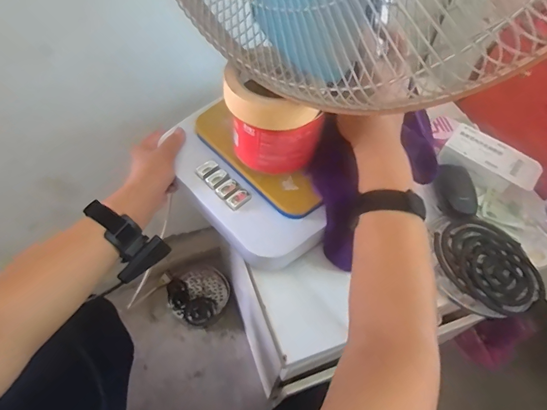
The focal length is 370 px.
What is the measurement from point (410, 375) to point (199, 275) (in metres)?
0.718

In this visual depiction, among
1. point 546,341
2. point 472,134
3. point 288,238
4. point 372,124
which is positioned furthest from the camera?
point 546,341

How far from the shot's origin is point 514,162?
558 mm

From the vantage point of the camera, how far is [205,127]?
1.702 ft

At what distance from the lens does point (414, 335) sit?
0.291 m

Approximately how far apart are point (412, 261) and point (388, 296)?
3.6 cm

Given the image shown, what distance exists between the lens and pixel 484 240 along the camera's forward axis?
0.492m

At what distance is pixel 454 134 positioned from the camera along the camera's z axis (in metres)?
0.583

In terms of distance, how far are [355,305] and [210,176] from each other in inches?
9.60

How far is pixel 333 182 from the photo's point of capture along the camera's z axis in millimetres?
459

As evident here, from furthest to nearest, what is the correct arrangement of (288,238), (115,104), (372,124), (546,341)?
(546,341)
(115,104)
(288,238)
(372,124)

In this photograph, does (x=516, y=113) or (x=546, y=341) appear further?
(x=546, y=341)

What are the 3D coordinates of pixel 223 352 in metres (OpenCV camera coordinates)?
(-0.114, 0.338, 0.859)

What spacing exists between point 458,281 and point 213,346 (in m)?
0.589

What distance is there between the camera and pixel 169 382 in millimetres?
809

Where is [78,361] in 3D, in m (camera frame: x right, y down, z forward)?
(-0.286, 0.229, 0.549)

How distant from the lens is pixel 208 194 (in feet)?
1.523

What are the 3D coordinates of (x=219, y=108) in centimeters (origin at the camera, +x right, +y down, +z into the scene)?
(-7.5, -13.4, 52.2)

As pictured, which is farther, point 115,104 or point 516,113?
point 115,104

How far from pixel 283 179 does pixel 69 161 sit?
18.55 inches

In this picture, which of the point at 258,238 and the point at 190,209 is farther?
the point at 190,209

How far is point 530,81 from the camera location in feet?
1.855

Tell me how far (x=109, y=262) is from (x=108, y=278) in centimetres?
44.2
